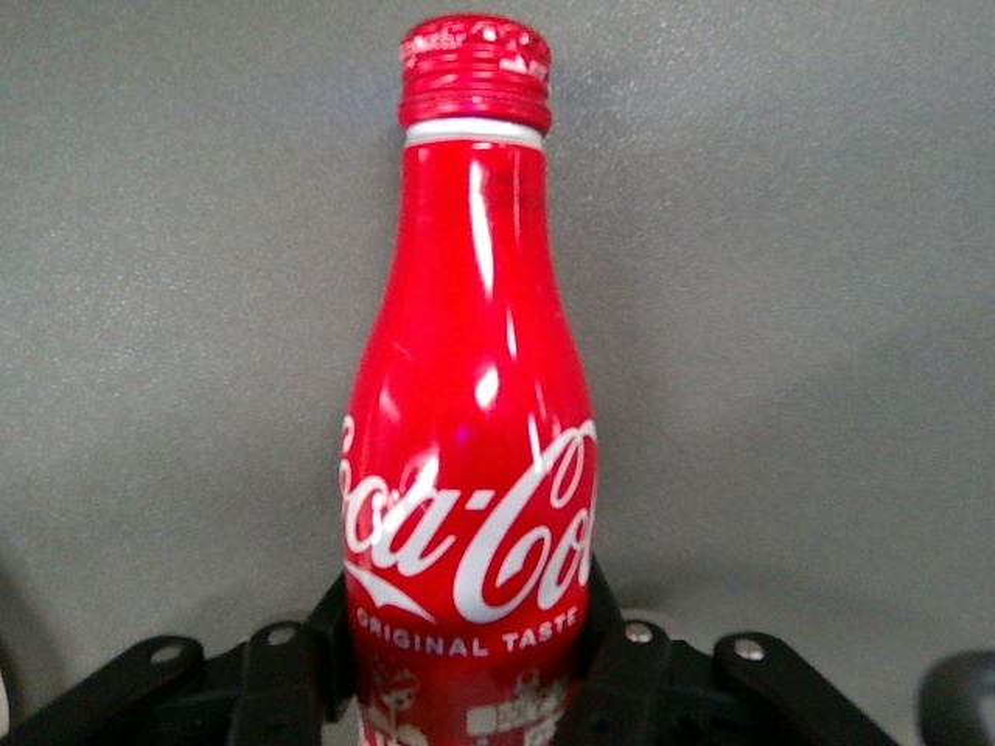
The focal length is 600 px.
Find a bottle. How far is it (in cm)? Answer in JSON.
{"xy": [468, 467], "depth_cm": 9.0}
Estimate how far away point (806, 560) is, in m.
0.161
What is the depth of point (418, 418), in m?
0.092
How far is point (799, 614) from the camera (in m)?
0.163
